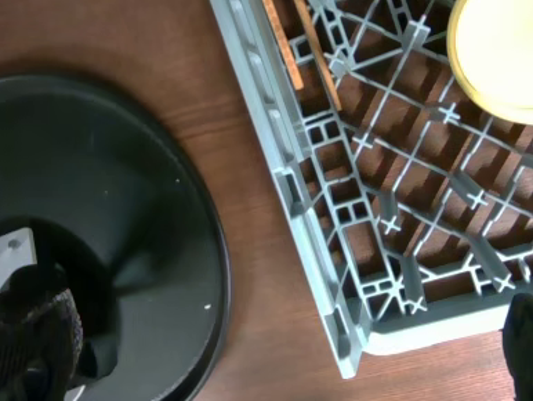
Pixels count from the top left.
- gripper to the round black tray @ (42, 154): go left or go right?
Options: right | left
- left
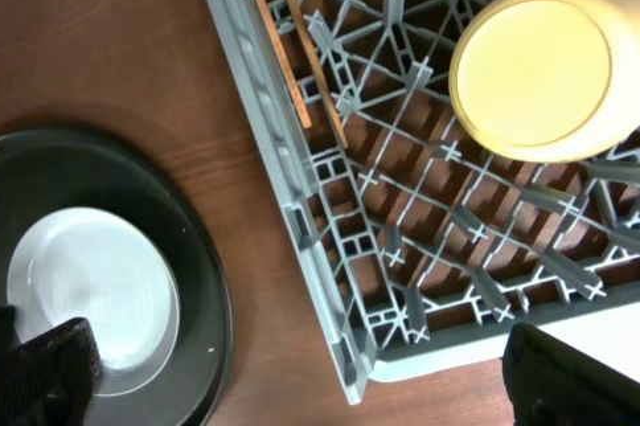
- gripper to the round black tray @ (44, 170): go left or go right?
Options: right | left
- left
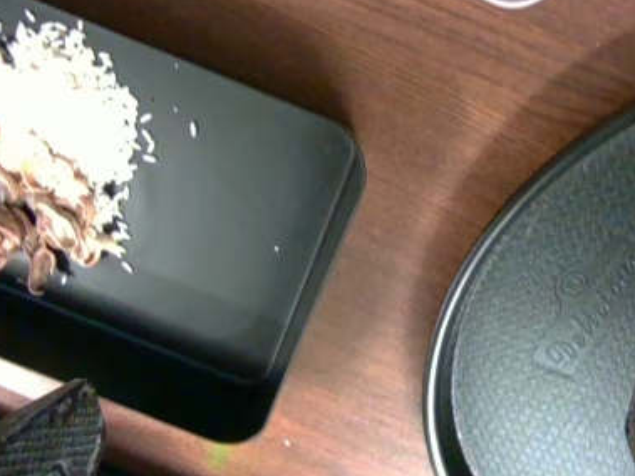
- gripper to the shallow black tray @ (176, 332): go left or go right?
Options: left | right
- left
